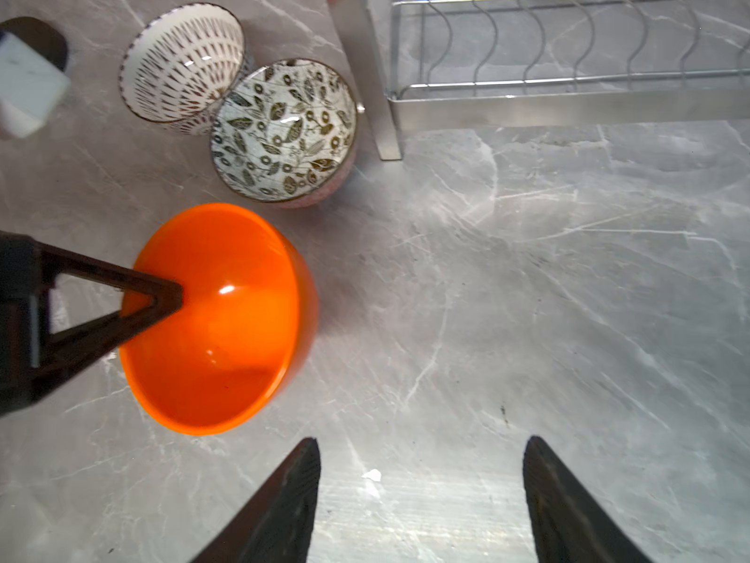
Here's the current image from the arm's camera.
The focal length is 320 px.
Let me check the distance from the dish rack at 502,63 to the white lattice bowl at 186,61.
Answer:
300 mm
How wide is the leaf-patterned bowl at 283,139 where the fingers would close on it?
Answer:
109 mm
What is the distance between the camera and the dish rack?
Answer:
299 mm
